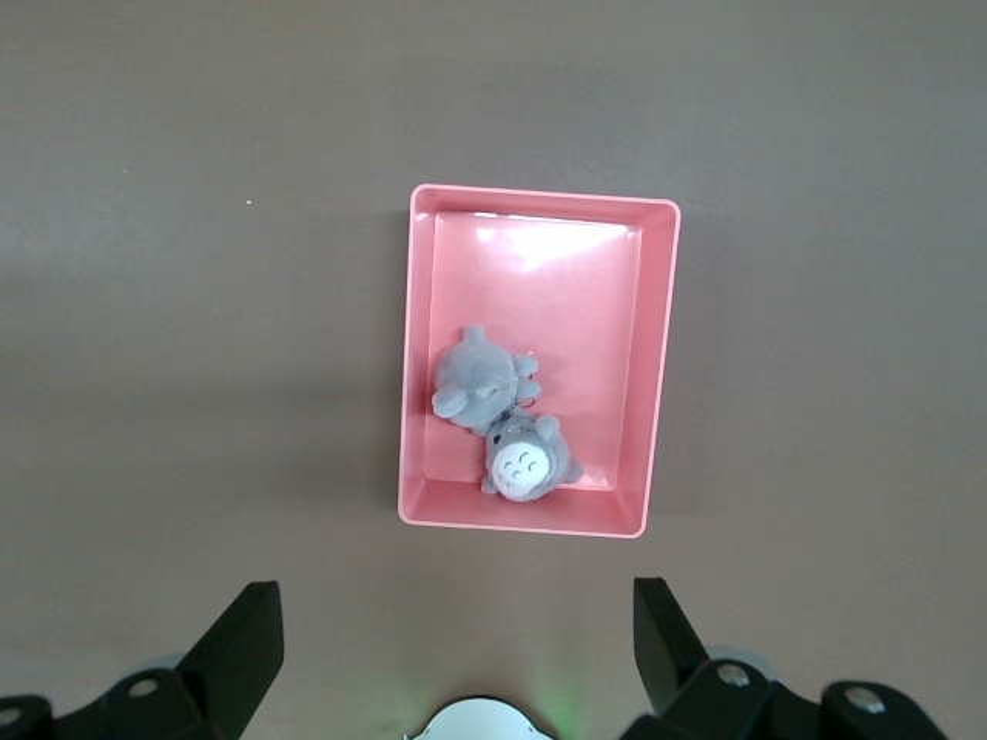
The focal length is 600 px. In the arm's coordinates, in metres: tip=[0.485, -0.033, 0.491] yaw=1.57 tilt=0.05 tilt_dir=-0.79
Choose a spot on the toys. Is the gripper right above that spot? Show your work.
Toys: pixel (501, 407)
Spot straight below the gripper: (498, 364)
Offset right in the picture ≈ 0.003 m
Offset up in the picture ≈ -0.045 m
Picture right, in the arm's axes = (cos(yaw), sin(yaw)) = (cos(1.57), sin(1.57)) = (0.001, 1.000)
Picture up, in the arm's axes = (-sin(yaw), cos(yaw)) = (-1.000, 0.001)
Move = offset right × picture right + offset up × picture up = 0.003 × (0.001, 1.000) + (-0.045) × (-1.000, 0.001) = (0.045, 0.003) m
New position = tip + move = (0.485, -0.033) + (0.045, 0.003) = (0.530, -0.030) m
Length of the move = √(0.045² + 0.003²) = 0.045 m
Lined up (within 0.02 m)? 0.045 ≥ 0.02, so no
